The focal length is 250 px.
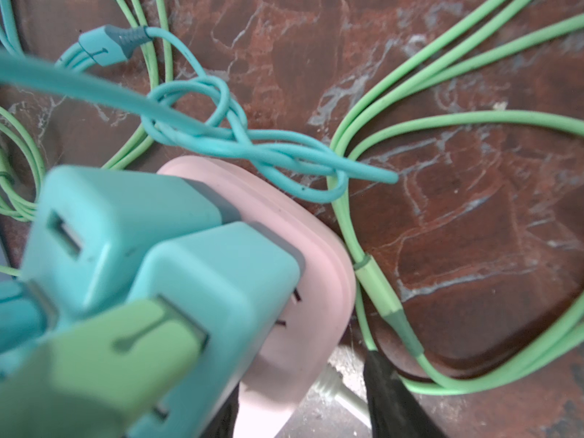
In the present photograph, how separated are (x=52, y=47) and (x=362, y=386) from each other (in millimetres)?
261

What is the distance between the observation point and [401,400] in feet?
0.22

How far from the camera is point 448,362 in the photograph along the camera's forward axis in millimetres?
101

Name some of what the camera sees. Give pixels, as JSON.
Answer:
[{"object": "pink socket", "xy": [310, 257]}]

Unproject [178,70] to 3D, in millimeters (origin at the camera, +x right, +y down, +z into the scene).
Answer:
(-60, -74, 134)

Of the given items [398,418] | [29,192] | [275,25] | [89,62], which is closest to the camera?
[398,418]

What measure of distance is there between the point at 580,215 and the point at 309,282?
0.10 metres

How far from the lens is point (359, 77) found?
0.10 m

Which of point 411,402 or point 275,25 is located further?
point 275,25

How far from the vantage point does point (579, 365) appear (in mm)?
87

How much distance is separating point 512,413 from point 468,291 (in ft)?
0.16

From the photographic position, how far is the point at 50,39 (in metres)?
0.16

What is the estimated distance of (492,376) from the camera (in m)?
0.09

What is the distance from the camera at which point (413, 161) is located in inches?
3.95

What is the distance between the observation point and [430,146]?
0.321 feet

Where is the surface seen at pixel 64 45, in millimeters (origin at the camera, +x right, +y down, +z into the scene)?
(-142, -102, 159)
